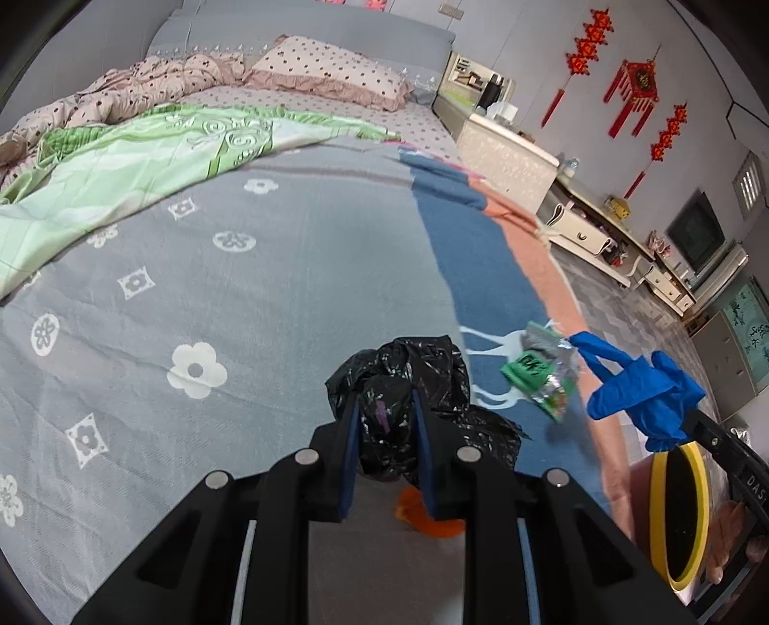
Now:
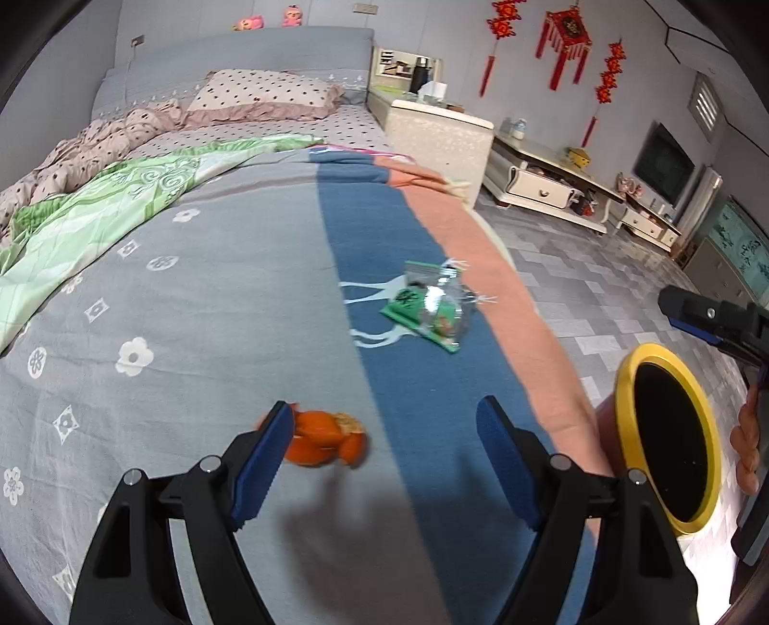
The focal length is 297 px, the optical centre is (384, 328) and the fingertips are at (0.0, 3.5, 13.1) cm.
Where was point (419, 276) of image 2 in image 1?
[544, 343]
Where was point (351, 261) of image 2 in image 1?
[468, 302]
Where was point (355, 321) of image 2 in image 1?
[476, 376]
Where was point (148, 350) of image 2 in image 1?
[218, 364]
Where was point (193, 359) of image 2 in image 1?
[286, 389]
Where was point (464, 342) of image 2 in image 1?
[569, 416]
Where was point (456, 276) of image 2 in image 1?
[571, 348]
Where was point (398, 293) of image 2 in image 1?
[521, 355]
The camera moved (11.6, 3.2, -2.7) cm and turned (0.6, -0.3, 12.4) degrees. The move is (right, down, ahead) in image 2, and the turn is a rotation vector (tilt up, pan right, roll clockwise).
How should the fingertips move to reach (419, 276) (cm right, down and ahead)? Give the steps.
Same point in image 1: (544, 343)
Lens distortion: too large to triangulate
Depth ≈ 27.5 cm
Right of the camera = (x - centre x) * depth / focal length = (419 - 384) * 27.5 / 297 = 3.2 cm
Down from the camera = (y - centre y) * depth / focal length = (276 - 328) * 27.5 / 297 = -4.8 cm
Offset = (right, down, depth) - fingertips = (3.2, -4.8, 27.5) - (0.0, 3.5, 13.1) = (3.2, -8.3, 14.4) cm
Between the fingers? no
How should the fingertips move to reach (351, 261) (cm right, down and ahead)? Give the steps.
Same point in image 1: (468, 302)
Lens distortion: small
Without the rotation = (468, 302) rotated by (-0.6, 0.3, -12.4) degrees = (462, 287)
Shift in x = 462 - 351 = 111 px
Pixels from centre = 462 - 384 = 78 px
Depth = (focal length * move right - pixels from centre * move ahead) / shift = (297 * 11.6 - 78 * (-2.7)) / 111 = (3445.2 - (-210.6)) / 111 = 3655.8 / 111 = 32.9 cm
Right of the camera ≈ -3.8 cm
Down from the camera ≈ -7.6 cm
Offset = (right, down, depth) - fingertips = (-3.8, -7.6, 32.9) - (0.0, 3.5, 13.1) = (-3.8, -11.1, 19.8) cm
Between the fingers? no
